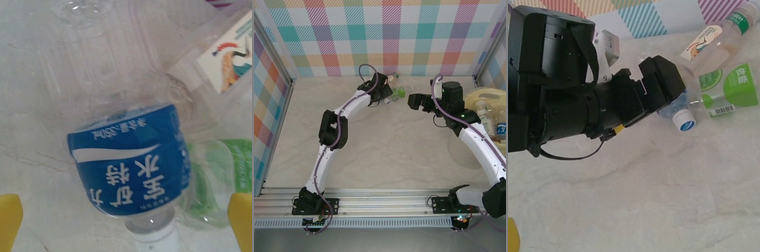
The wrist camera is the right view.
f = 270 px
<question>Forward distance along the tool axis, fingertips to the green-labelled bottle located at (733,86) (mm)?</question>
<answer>roughly 290 mm</answer>
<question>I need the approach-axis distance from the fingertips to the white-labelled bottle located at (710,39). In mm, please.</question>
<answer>roughly 379 mm</answer>
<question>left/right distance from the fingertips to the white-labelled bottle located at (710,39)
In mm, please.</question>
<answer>96 mm right</answer>
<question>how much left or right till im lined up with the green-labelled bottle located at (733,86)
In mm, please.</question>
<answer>114 mm right</answer>
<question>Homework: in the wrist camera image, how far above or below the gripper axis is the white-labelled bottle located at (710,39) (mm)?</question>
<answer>10 mm up</answer>
